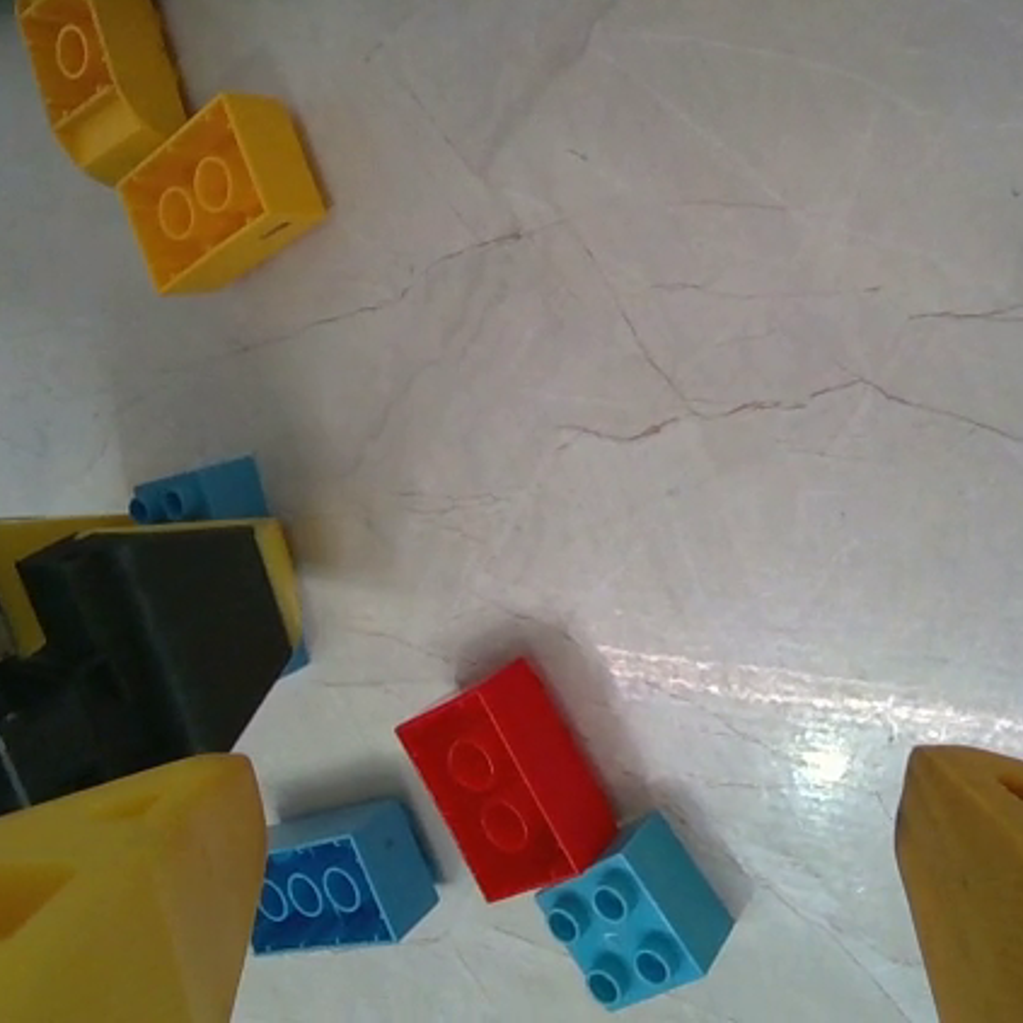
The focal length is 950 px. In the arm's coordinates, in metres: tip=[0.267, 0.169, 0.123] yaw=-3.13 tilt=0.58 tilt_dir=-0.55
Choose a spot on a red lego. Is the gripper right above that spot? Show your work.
Red lego: at (506, 770)
Going straight down, the gripper lands at: (849, 537)
Offset right in the picture ≈ -0.073 m
Offset up in the picture ≈ -0.060 m
Picture right, in the arm's axes = (cos(yaw), sin(yaw)) = (cos(-3.13), sin(-3.13)) = (-1.000, -0.012)
Picture up, in the arm's axes = (-sin(yaw), cos(yaw)) = (0.012, -1.000)
Move = offset right × picture right + offset up × picture up = -0.073 × (-1.000, -0.012) + (-0.060) × (0.012, -1.000) = (0.072, 0.061) m
New position = tip + move = (0.267, 0.169) + (0.072, 0.061) = (0.339, 0.230) m
Length of the move = √(0.072² + 0.061²) = 0.094 m
Lined up (within 0.02 m)? 0.094 ≥ 0.02, so no
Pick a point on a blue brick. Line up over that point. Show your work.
Blue brick: at (639, 920)
Going straight down, the gripper lands at: (849, 537)
Offset right in the picture ≈ -0.040 m
Offset up in the picture ≈ -0.091 m
Picture right, in the arm's axes = (cos(yaw), sin(yaw)) = (cos(-3.13), sin(-3.13)) = (-1.000, -0.012)
Picture up, in the arm's axes = (-sin(yaw), cos(yaw)) = (0.012, -1.000)
Move = offset right × picture right + offset up × picture up = -0.040 × (-1.000, -0.012) + (-0.091) × (0.012, -1.000) = (0.039, 0.091) m
New position = tip + move = (0.267, 0.169) + (0.039, 0.091) = (0.306, 0.260) m
Length of the move = √(0.039² + 0.091²) = 0.099 m
Lined up before moving (within 0.02 m)? 0.099 ≥ 0.02, so no
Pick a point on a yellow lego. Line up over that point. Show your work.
Yellow lego: at (226, 194)
Going straight down, the gripper lands at: (849, 537)
Offset right in the picture ≈ -0.149 m
Offset up in the picture ≈ 0.075 m
Picture right, in the arm's axes = (cos(yaw), sin(yaw)) = (cos(-3.13), sin(-3.13)) = (-1.000, -0.012)
Picture up, in the arm's axes = (-sin(yaw), cos(yaw)) = (0.012, -1.000)
Move = offset right × picture right + offset up × picture up = -0.149 × (-1.000, -0.012) + 0.075 × (0.012, -1.000) = (0.150, -0.073) m
New position = tip + move = (0.267, 0.169) + (0.150, -0.073) = (0.417, 0.096) m
Length of the move = √(0.150² + (-0.073)²) = 0.167 m
Lined up before moving (within 0.02 m)? 0.167 ≥ 0.02, so no
